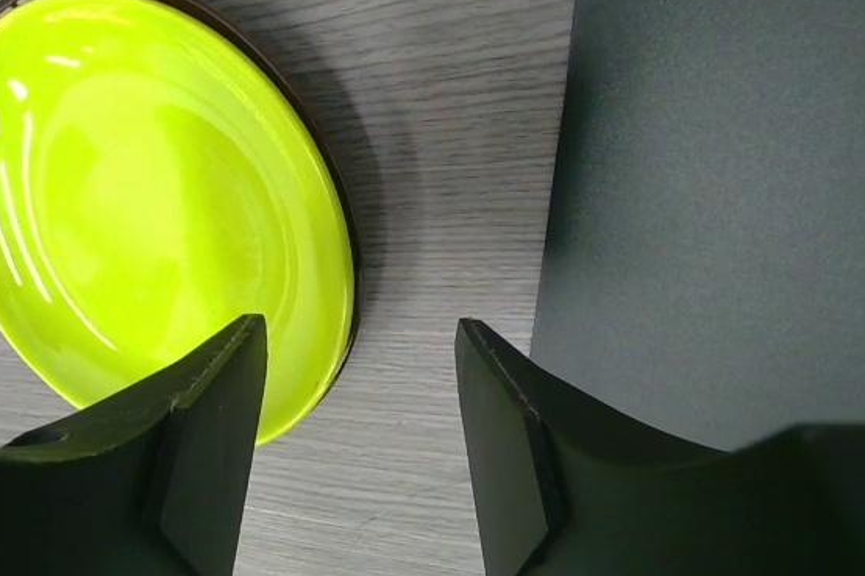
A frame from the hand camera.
Which way to the lime green round plate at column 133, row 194 from the tool tip, left or right? Reply in plain English. -> Left, I think.
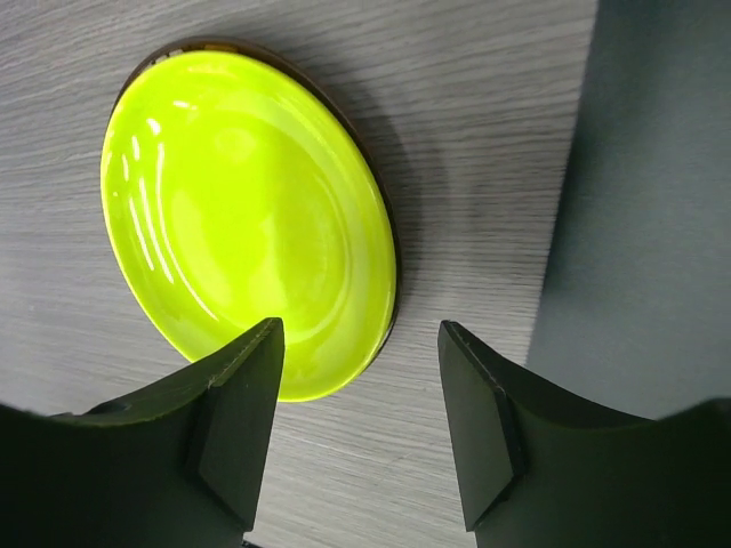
Which way to the lime green plate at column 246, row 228 from the tool tip, left or right? Reply in plain English. -> Left, I think.
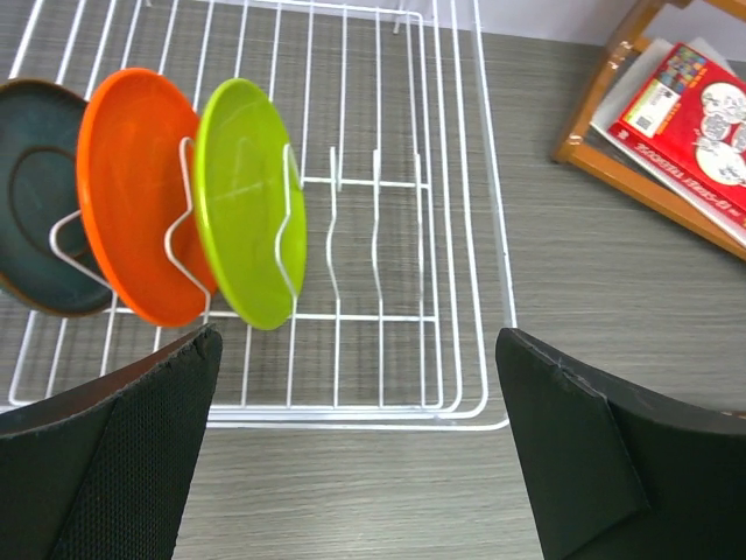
Which way to the dark teal plate at column 41, row 198 from the tool tip, left or right? Reply in plain English. -> Left, I think.
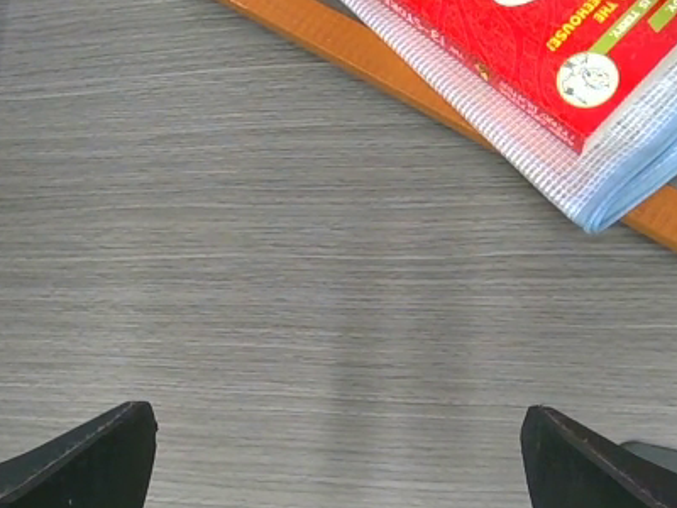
Which way to the red-and-white rectangular pack at column 564, row 0 from the tool tip, left or right? Reply in plain English. -> Right, I think.
